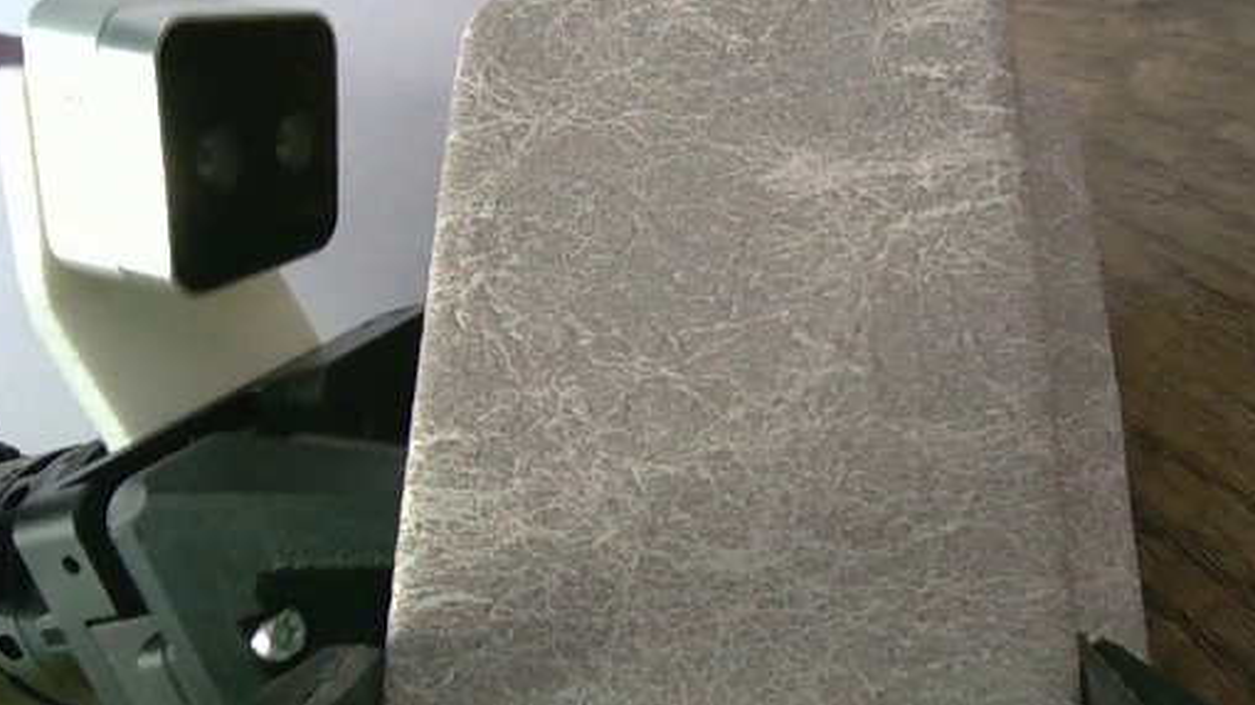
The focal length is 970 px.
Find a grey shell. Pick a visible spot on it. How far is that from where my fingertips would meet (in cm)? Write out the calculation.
Where the fingertips would meet: at (721, 699), depth ~ 9.5 cm
Grey shell: at (735, 375), depth ~ 9.7 cm
Ahead = object depth - fingertip depth = 9.7 - 9.5 = 0.2 cm
Right of the fingertips ~ 0.1 cm
Down from the fingertips ~ -3.2 cm
Distance = sqrt(ahead**2 + right**2 + down**2) = sqrt(0.2**2 + 0.1**2 + (-3.2)**2) = 3.2 cm
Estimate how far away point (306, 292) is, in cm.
62.3
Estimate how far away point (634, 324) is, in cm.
9.9
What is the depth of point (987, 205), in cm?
9.9
